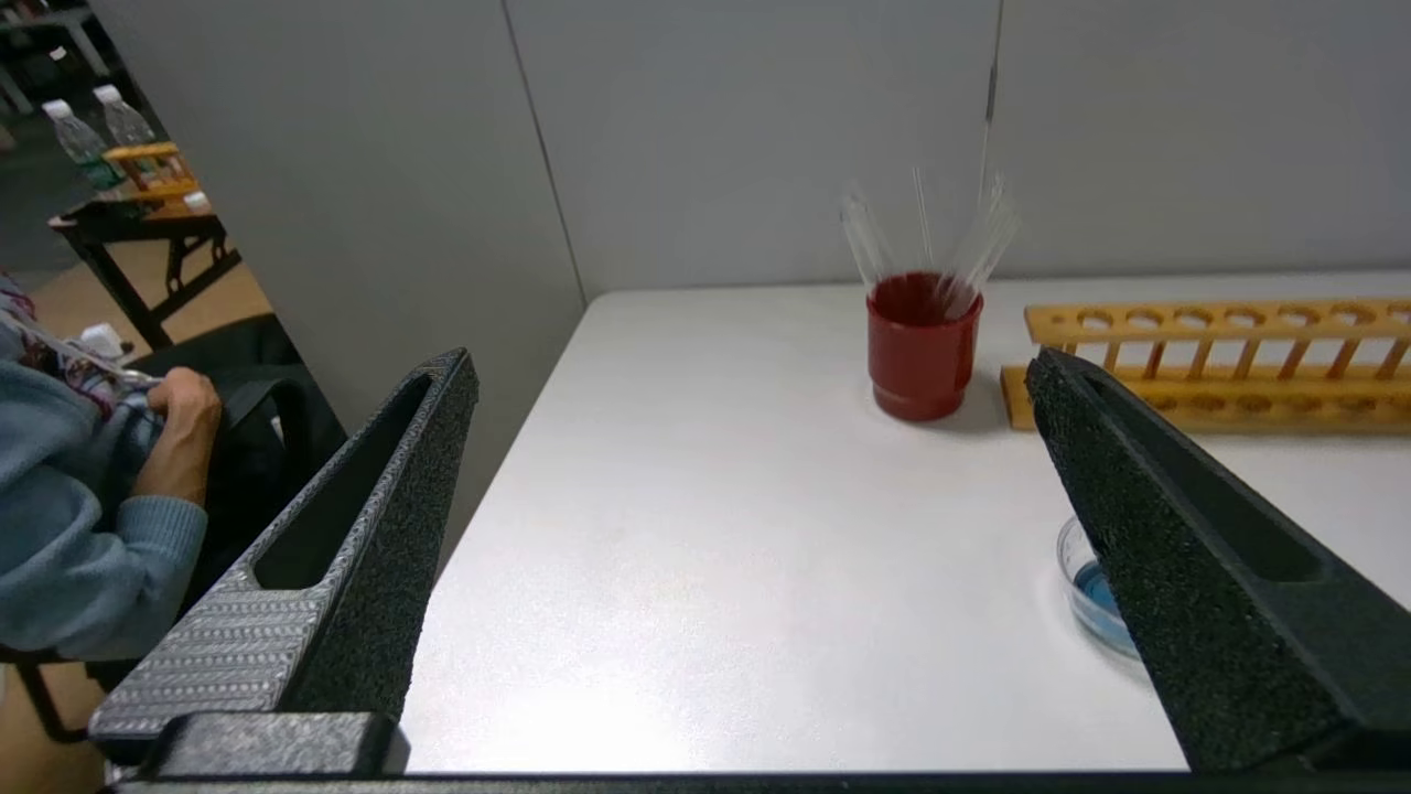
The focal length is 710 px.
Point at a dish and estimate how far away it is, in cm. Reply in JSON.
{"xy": [1085, 590], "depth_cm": 39.9}
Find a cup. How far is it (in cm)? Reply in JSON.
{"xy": [922, 343], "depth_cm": 49.4}
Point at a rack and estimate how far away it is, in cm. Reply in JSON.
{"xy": [1212, 364], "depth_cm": 52.8}
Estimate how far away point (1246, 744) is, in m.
0.073
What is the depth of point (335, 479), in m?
0.090
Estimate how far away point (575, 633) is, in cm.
43.8
